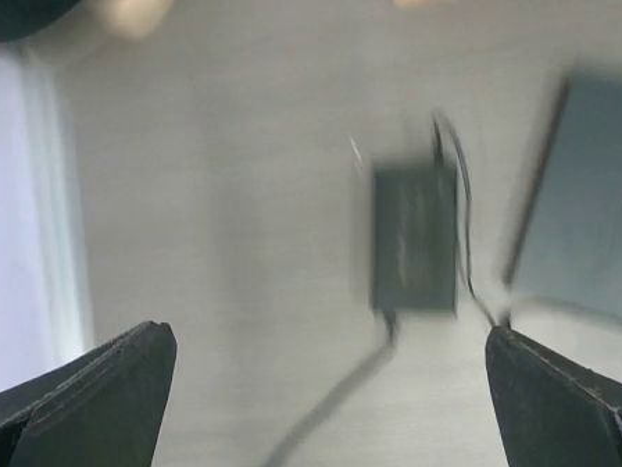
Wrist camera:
**Pixel x=485, y=49 is how far from the camera? [centimetres] A rough figure will do. Number only.**
39

**Quick one: depth of pixel x=83, y=263? [centimetres] A rough figure will do. Number only.**
46

**How far off is pixel x=467, y=446 from pixel x=274, y=149? [centimetres] A rough figure will do. Number only.**
26

**distance camera pixel x=356, y=160
[centimetres] A rough figure will do. Number only.**
41

**Depth of pixel x=274, y=149 from the viewer? [centimetres] A rough figure will do. Number only.**
42

**What's the camera's distance to pixel x=610, y=295? [centimetres] A rough figure will do. Number only.**
34

